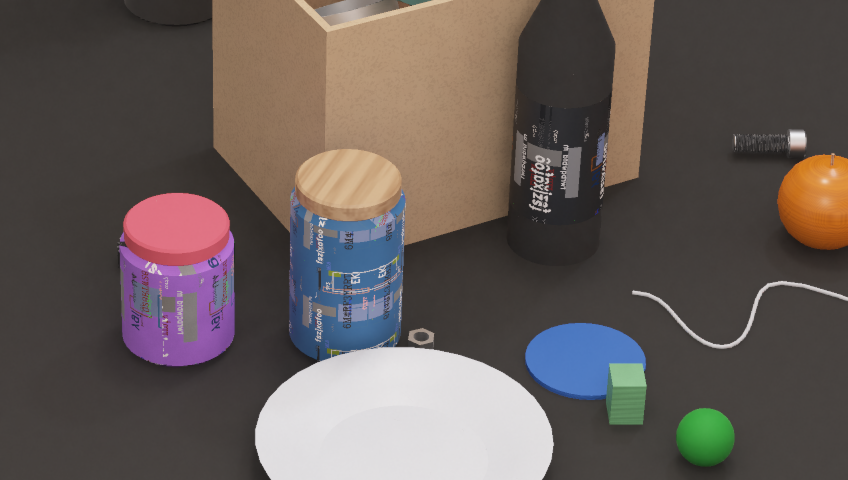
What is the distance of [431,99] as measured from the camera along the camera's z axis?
2.294 m

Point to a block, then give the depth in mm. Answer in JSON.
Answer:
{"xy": [626, 393], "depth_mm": 2162}

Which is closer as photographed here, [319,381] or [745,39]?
[319,381]

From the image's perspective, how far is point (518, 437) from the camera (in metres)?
2.140

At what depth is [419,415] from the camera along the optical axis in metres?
2.173

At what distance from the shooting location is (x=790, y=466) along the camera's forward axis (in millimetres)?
2144

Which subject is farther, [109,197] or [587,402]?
[109,197]

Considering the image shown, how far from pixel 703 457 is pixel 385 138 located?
1.232 feet

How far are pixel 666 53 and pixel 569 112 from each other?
38.4 cm

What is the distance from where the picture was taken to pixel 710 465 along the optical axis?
2.128 metres

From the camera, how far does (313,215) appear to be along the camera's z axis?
2.156 m

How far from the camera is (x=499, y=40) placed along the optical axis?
2.297m

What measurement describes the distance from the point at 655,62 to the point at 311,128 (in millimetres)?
451

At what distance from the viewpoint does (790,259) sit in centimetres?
236.4

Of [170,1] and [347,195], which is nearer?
[347,195]

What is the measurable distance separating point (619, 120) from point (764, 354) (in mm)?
263

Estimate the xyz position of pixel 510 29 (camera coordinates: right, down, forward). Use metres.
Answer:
(0.068, -0.166, 2.297)

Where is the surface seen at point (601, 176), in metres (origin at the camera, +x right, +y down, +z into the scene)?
(0.141, -0.051, 2.320)
